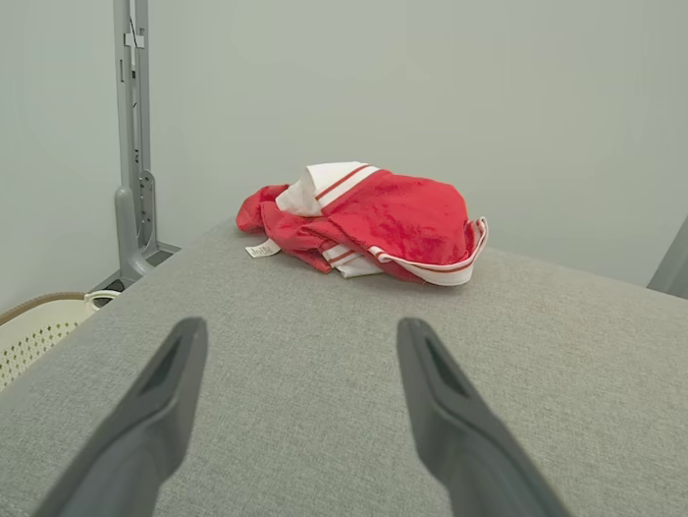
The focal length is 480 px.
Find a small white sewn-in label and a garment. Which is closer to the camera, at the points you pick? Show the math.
Small white sewn-in label: pixel (269, 247), depth ≈ 48.6 cm
Garment: pixel (365, 220), depth ≈ 43.6 cm
Comparison: 43.6 < 48.6
Answer: garment
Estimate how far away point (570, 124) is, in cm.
72.1
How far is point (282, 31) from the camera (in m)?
0.797
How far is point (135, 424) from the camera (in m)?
0.077
